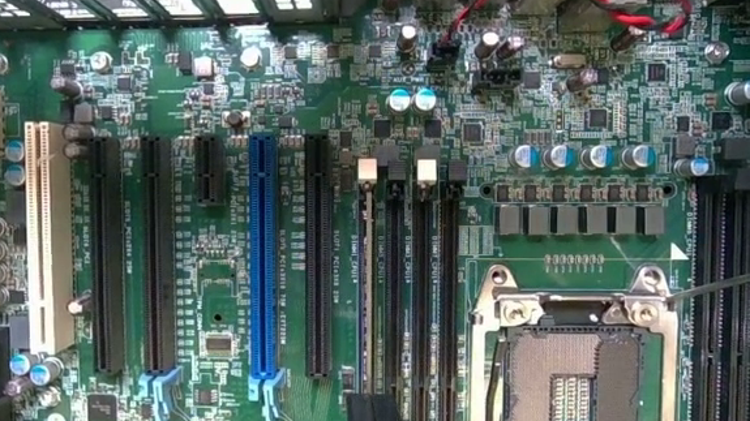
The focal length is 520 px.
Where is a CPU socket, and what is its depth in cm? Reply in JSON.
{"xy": [565, 365], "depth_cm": 19.1}
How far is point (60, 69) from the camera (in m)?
0.20
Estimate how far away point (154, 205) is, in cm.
19.4
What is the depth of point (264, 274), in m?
0.19
